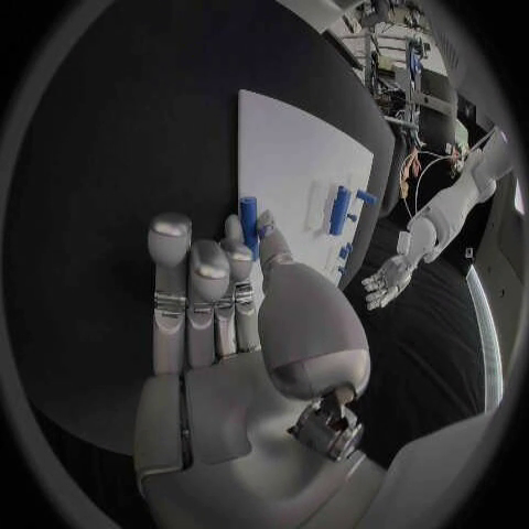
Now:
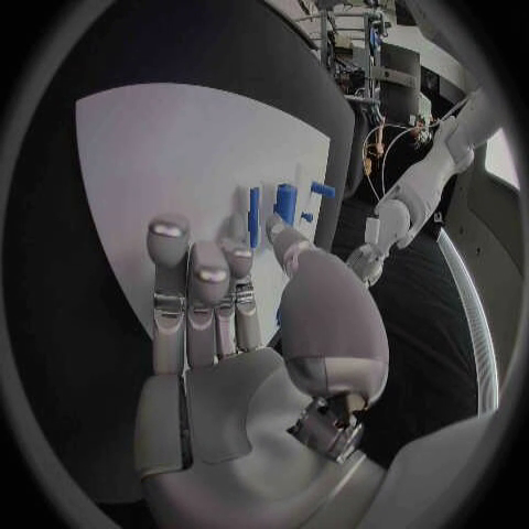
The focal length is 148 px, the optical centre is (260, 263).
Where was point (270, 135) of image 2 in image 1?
[335, 145]
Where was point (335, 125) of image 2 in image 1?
[376, 142]
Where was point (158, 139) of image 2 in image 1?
[282, 128]
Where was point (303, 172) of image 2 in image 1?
[352, 180]
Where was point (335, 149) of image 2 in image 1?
[377, 164]
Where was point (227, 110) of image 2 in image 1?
[316, 123]
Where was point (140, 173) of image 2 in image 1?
[270, 143]
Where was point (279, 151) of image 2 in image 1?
[339, 158]
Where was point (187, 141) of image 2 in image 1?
[296, 136]
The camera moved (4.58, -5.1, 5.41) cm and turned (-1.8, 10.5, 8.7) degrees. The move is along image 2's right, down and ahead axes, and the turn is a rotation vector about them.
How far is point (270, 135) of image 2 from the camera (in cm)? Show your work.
Same point in image 1: (335, 145)
Lens distortion: too large to triangulate
Estimated depth ≈ 13.5 cm
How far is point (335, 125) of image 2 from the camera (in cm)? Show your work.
Same point in image 1: (376, 142)
Lens distortion: too large to triangulate
Estimated depth ≈ 27.8 cm
